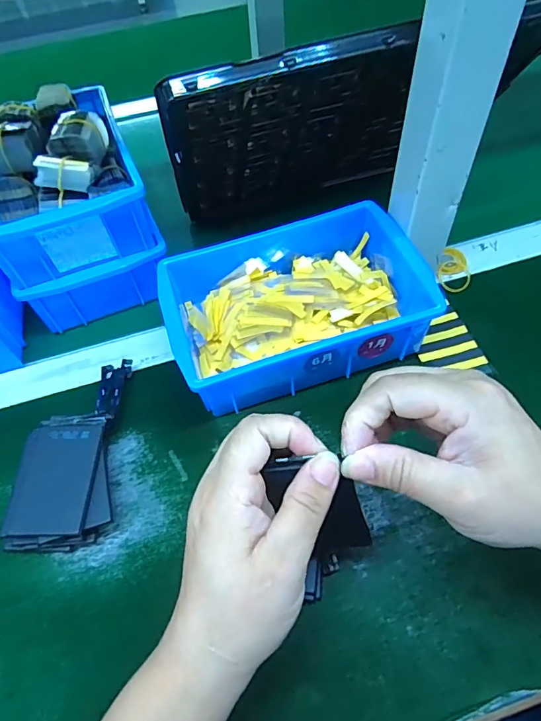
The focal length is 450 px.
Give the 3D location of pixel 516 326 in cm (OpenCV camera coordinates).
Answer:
(21.7, -3.0, 39.8)

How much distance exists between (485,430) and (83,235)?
323mm

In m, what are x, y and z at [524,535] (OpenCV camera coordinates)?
(0.108, 0.074, 0.192)

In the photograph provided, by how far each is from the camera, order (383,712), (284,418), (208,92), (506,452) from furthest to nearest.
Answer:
(208,92)
(383,712)
(284,418)
(506,452)

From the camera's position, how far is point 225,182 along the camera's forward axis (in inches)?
17.77

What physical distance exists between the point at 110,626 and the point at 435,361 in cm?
31.0

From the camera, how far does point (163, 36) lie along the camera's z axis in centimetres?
85.3

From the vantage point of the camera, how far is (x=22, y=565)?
0.307 metres

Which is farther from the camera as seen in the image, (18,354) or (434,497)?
(18,354)

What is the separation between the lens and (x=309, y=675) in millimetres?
262

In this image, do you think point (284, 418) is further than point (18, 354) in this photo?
No

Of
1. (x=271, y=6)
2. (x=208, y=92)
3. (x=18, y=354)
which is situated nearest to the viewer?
(x=208, y=92)

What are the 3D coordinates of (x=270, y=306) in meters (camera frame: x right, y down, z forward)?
(0.000, -0.045, 0.378)

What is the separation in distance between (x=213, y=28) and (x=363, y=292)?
0.759 meters

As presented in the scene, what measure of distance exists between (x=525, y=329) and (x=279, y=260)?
0.226m

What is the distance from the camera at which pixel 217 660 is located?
18.3 cm

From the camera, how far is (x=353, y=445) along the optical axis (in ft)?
0.688

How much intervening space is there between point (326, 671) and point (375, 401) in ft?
0.566

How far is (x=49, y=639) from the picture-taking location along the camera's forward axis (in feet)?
0.917

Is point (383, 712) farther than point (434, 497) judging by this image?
Yes

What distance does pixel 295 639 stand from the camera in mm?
272

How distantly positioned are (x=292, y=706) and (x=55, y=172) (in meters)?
0.401

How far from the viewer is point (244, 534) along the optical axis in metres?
0.189
